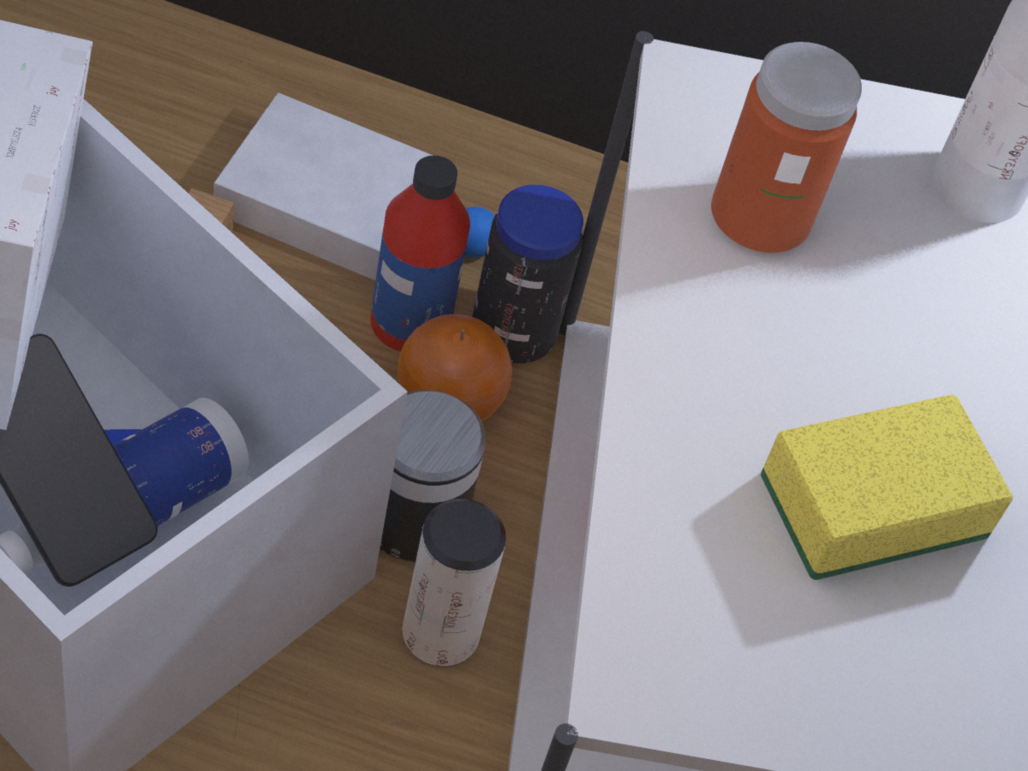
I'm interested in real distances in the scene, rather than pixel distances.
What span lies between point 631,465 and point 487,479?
0.366 metres

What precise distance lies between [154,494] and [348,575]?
0.467 feet

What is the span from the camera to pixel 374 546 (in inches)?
53.08

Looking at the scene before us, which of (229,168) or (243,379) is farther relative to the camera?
(229,168)

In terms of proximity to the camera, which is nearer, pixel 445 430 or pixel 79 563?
pixel 79 563

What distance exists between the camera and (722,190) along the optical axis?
1186 mm

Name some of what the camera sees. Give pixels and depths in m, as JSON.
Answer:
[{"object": "jar", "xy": [786, 146], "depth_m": 1.124}, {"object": "phone", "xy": [68, 474], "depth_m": 1.257}]

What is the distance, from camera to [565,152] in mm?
1653

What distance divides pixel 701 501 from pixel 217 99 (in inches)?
27.82

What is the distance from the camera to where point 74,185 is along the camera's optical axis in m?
1.368

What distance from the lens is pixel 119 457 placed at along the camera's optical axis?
1297mm

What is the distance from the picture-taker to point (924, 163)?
1267 mm

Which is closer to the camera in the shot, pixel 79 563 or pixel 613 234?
pixel 79 563

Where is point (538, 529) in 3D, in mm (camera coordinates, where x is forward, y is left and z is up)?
(1431, -17, -103)

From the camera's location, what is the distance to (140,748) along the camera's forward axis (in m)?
1.270

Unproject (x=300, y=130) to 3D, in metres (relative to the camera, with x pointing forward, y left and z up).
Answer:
(1.575, 0.168, 0.200)

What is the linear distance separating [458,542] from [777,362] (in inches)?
9.45

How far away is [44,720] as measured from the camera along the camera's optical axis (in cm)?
118.9
